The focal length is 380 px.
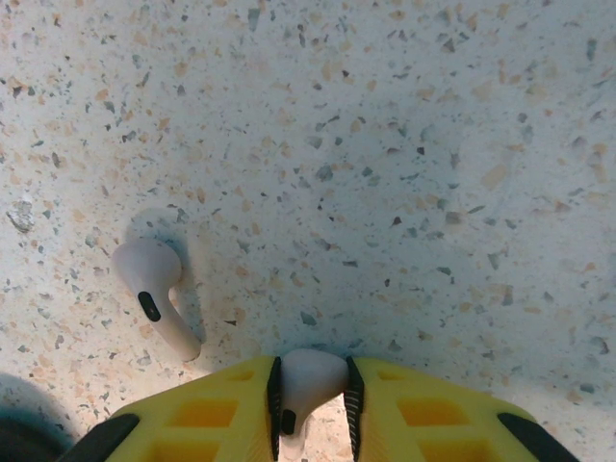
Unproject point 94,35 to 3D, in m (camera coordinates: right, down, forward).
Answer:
(-0.050, -0.046, 0.086)

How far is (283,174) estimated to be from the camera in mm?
85

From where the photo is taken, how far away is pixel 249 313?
0.094 metres

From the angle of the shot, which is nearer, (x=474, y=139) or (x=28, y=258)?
(x=474, y=139)

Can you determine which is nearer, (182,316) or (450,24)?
(450,24)

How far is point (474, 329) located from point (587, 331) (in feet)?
0.075

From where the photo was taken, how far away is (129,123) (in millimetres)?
89

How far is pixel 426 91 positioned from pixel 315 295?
2.00 inches

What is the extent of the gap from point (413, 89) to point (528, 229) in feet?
0.123

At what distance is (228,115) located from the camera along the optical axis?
8.4 centimetres

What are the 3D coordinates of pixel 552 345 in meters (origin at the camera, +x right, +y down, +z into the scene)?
(0.053, 0.024, 0.082)

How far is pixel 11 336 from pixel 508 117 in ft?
0.471

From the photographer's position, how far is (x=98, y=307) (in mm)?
103

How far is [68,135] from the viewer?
9.3cm

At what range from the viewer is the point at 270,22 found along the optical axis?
0.258 feet

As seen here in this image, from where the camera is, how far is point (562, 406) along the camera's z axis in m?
0.084

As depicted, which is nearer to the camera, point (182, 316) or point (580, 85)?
point (580, 85)
